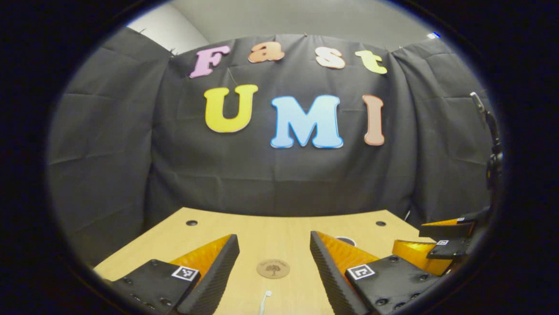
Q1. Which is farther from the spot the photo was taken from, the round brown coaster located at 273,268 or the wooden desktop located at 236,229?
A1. wooden desktop

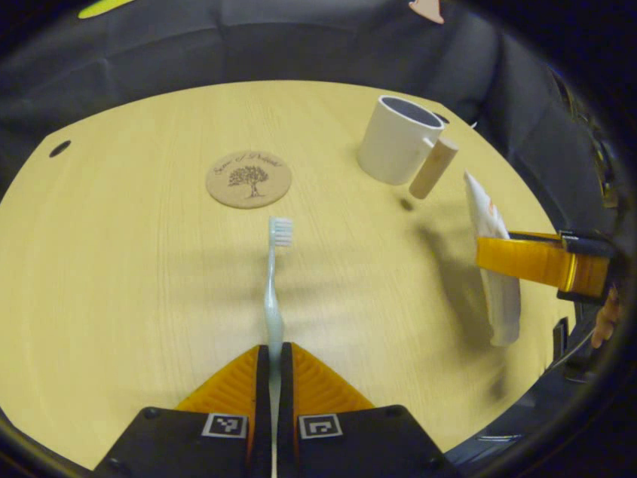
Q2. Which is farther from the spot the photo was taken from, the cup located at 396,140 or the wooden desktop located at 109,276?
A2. cup

